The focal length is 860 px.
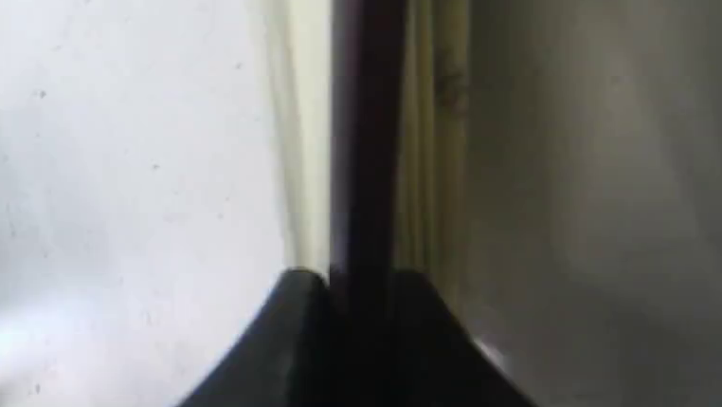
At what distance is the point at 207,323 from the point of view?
10.11 inches

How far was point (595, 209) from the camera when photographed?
12.3 centimetres

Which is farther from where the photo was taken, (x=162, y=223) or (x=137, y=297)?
(x=137, y=297)

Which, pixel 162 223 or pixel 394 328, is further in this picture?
pixel 162 223

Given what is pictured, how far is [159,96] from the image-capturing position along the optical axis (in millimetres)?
239

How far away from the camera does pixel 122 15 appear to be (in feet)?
0.798

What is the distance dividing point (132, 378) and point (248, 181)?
158mm

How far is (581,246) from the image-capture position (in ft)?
0.417

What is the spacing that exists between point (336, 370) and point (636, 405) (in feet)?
0.195

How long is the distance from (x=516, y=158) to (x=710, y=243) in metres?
0.031

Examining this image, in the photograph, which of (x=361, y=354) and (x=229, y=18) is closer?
(x=361, y=354)

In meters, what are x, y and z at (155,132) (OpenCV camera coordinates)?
(-0.059, -0.021, 0.248)

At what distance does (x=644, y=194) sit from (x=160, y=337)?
214 mm

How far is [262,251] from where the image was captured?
21.4 centimetres

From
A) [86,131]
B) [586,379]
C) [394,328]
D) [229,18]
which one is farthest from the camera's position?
[86,131]

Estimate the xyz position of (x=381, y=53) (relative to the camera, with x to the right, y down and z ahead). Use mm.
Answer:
(2, -16, 90)

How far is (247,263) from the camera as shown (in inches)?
8.77

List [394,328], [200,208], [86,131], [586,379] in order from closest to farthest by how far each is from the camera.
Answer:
[394,328], [586,379], [200,208], [86,131]

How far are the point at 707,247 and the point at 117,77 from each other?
19.6 cm

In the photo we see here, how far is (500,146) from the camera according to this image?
0.132 meters

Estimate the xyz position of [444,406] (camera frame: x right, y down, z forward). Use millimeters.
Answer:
(8, 19, 82)

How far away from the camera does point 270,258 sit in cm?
21.2

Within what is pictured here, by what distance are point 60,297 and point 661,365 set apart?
327 millimetres
